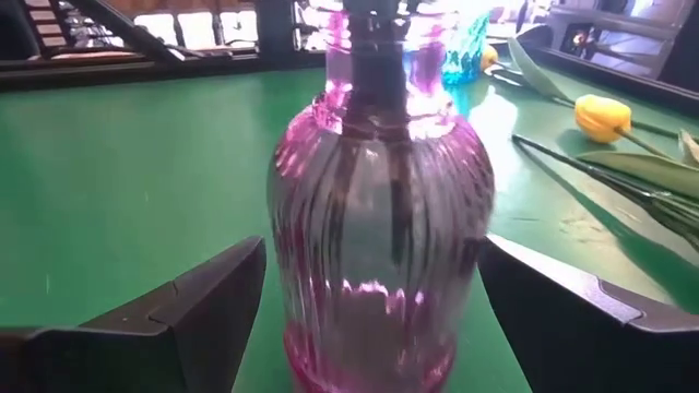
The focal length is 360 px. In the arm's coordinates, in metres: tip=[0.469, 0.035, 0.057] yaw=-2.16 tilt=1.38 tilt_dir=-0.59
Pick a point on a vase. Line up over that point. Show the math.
Vase: pixel (376, 218)
Going straight down, the gripper lands at: (381, 254)
Error right in the image ≈ -0.004 m
Error up in the image ≈ -0.016 m (measured in the arm's xy plane; from this camera angle, the point appears above the landing spot)
Image right, in the arm's axes = (cos(yaw), sin(yaw)) = (cos(-2.16), sin(-2.16)) = (-0.556, -0.831)
Image up, in the arm's axes = (-sin(yaw), cos(yaw)) = (0.831, -0.556)
Move = error right × image right + error up × image up = -0.004 × (-0.556, -0.831) + (-0.016) × (0.831, -0.556) = (-0.011, 0.012) m
New position = tip + move = (0.469, 0.035) + (-0.011, 0.012) = (0.458, 0.047) m
Length of the move = √((-0.011)² + 0.012²) = 0.016 m
Lined up to begin with (within 0.02 m)? 0.016 < 0.02, so yes
